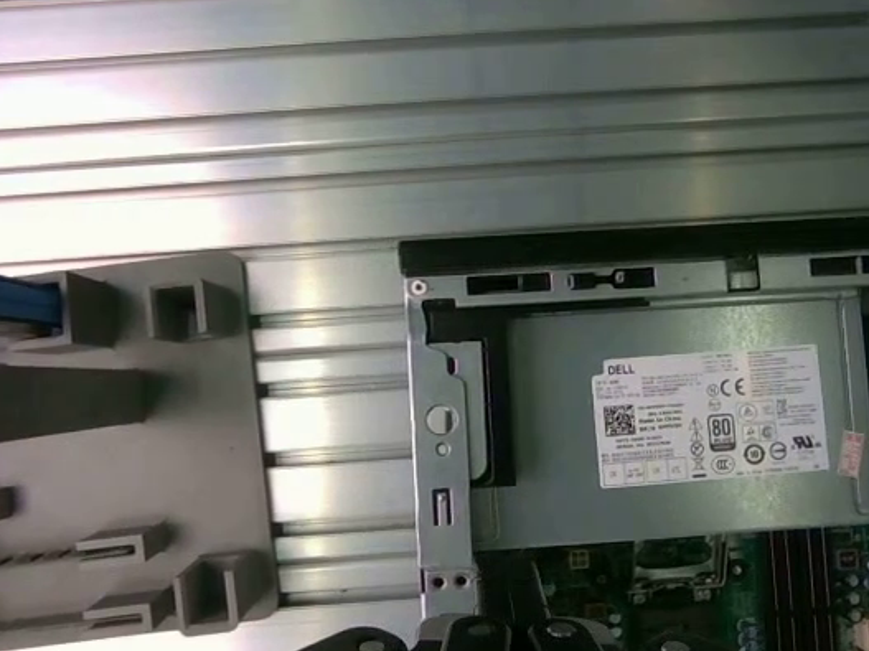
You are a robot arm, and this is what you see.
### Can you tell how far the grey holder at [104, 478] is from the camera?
Approximately 36.5 cm.

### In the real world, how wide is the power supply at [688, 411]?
Approximately 7.7 cm.

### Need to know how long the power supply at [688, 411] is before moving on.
I'd put the power supply at [688, 411] at 11.9 cm.

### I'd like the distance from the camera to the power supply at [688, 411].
The depth is 21.7 cm.

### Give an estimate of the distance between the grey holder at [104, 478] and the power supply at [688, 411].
roughly 31.6 cm

